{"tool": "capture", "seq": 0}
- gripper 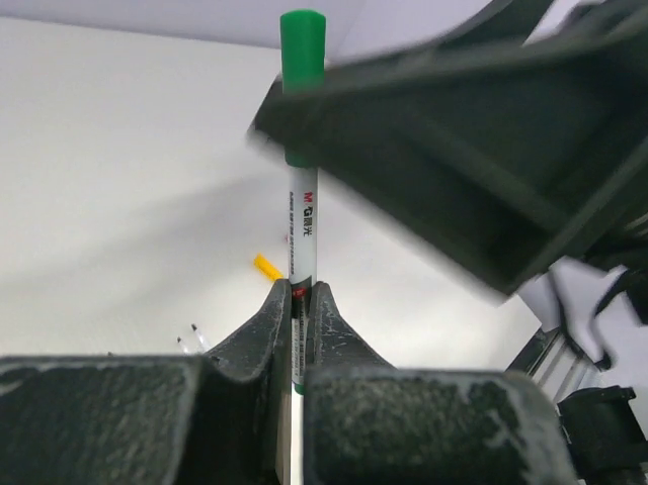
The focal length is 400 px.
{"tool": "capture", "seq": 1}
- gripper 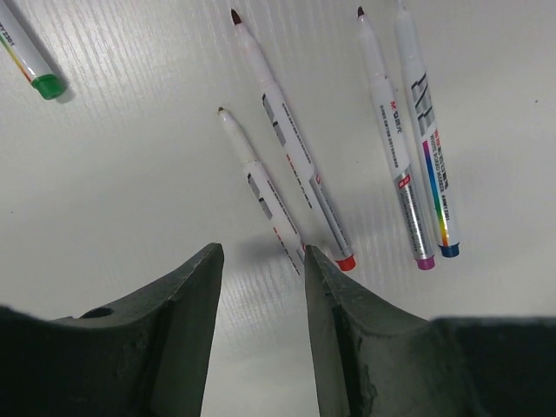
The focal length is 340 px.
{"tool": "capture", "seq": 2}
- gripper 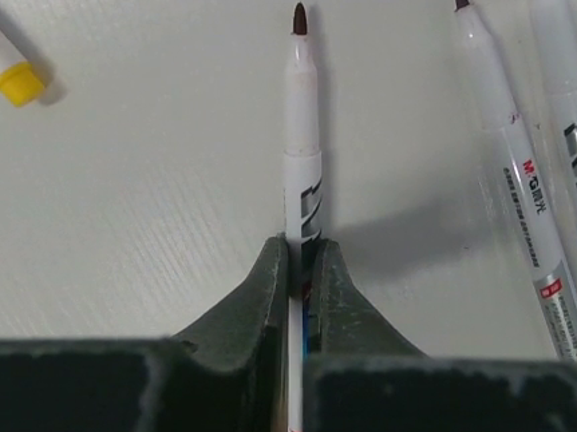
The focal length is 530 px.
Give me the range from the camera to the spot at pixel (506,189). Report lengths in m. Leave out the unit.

0.132

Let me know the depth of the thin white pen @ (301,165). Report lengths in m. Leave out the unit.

0.134

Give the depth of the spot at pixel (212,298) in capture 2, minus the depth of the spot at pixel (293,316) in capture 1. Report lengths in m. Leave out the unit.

-0.029

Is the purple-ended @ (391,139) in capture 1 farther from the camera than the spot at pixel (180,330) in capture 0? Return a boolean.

false

